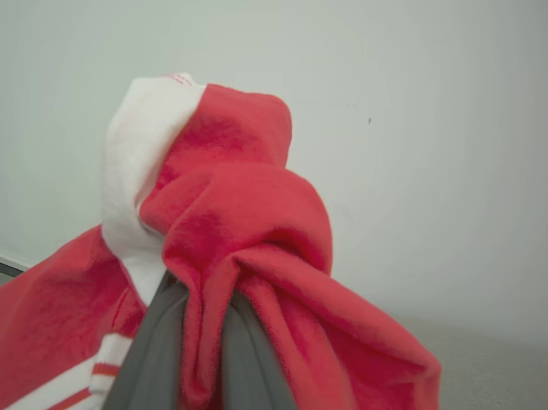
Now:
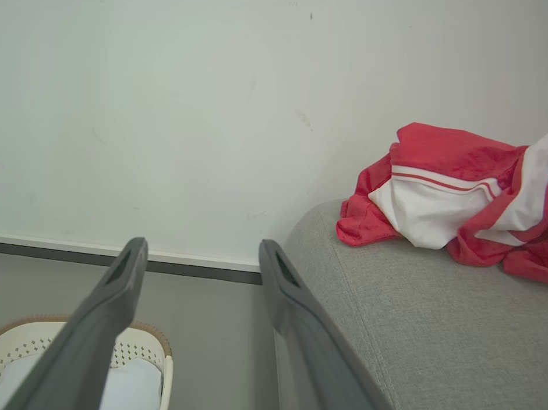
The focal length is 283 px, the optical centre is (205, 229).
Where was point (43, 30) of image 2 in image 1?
[109, 97]
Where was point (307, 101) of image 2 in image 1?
[353, 201]
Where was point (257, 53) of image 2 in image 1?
[307, 149]
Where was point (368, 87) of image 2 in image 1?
[421, 199]
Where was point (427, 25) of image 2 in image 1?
[493, 148]
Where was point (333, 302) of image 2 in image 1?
out of view
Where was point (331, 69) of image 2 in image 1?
[383, 175]
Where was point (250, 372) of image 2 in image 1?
out of view
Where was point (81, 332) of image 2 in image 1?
on the gripper
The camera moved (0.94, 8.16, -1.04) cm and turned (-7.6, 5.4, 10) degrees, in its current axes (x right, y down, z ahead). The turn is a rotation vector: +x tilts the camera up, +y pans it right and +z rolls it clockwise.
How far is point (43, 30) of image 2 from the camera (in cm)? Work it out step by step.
In image 1: (109, 97)
Lens distortion: too large to triangulate
Estimated depth ≈ 51.9 cm
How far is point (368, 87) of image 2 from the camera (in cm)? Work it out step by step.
In image 1: (421, 199)
Lens distortion: too large to triangulate
Estimated depth ≈ 49.9 cm
